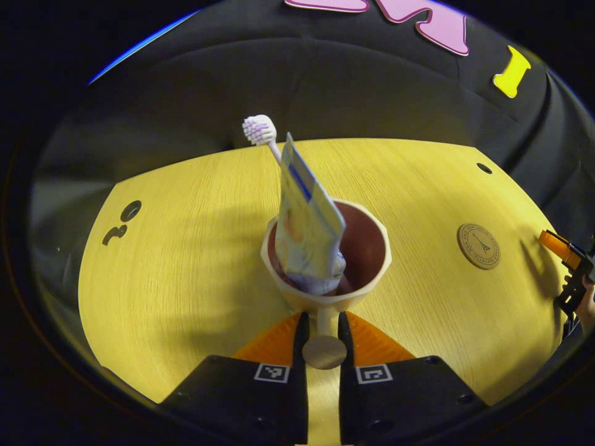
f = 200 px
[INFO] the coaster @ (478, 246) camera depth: 21.3 cm.
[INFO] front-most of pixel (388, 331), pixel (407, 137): Pixel (388, 331).
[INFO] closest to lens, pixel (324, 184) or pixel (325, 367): Pixel (325, 367).
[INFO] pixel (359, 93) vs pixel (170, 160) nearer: Pixel (359, 93).
